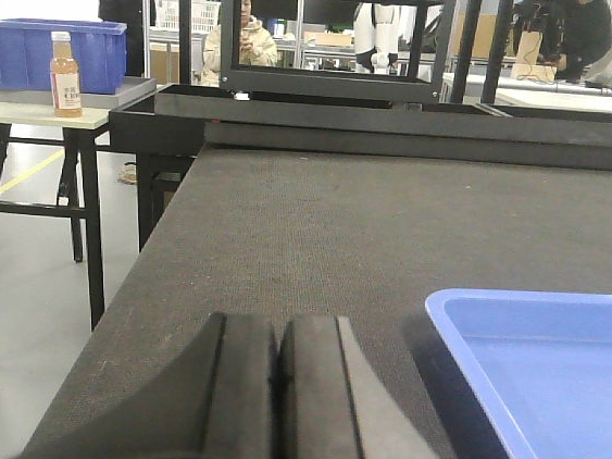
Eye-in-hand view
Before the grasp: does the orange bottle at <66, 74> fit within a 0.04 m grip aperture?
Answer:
no
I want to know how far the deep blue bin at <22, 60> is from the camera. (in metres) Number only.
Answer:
1.30
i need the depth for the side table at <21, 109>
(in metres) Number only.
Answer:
1.26
